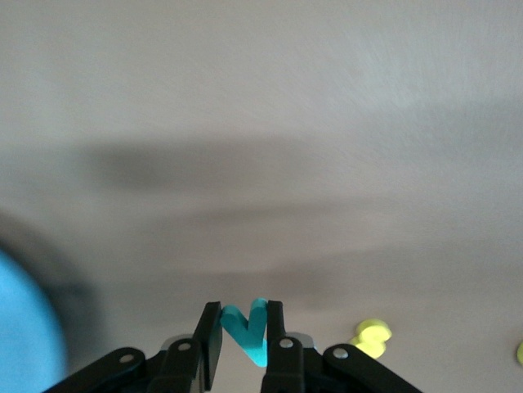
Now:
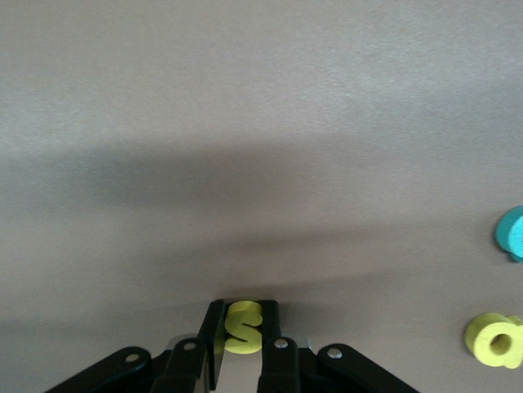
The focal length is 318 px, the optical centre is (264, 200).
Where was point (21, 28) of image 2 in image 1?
[228, 124]
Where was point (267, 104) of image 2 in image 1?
[396, 185]
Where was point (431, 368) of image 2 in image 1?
[491, 374]
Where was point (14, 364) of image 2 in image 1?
hidden
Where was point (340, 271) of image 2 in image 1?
[432, 302]
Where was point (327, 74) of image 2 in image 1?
[441, 167]
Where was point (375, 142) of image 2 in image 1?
[468, 214]
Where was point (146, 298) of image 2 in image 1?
[287, 316]
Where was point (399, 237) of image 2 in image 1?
[477, 280]
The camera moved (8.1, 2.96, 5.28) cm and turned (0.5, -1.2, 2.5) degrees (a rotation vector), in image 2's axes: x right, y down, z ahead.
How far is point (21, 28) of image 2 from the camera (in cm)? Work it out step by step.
In image 1: (228, 124)
Lens distortion: small
With the camera's turn undone = (228, 124) rotated by (-0.5, 1.2, -2.5) degrees = (232, 129)
Parallax in x = 232 − 21 = 211 px
Pixels from centre = 232 − 264 = -32 px
Depth = (focal length × move right − pixels from centre × move ahead) / parallax = (318 × 8.1 − (-32) × 5.28) / 211 = (2575.8 − (-168.96)) / 211 = 2744.76 / 211 = 13.0 cm
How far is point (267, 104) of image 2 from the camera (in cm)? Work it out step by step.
In image 1: (396, 185)
Lens distortion: small
With the camera's turn undone = (396, 185) rotated by (-0.5, 1.2, -2.5) degrees = (403, 182)
Parallax in x = 403 − 267 = 136 px
Pixels from centre = 403 − 264 = 139 px
Depth = (focal length × move right − pixels from centre × move ahead) / parallax = (318 × 8.1 − 139 × 5.28) / 136 = (2575.8 − 733.92) / 136 = 1841.88 / 136 = 13.5 cm
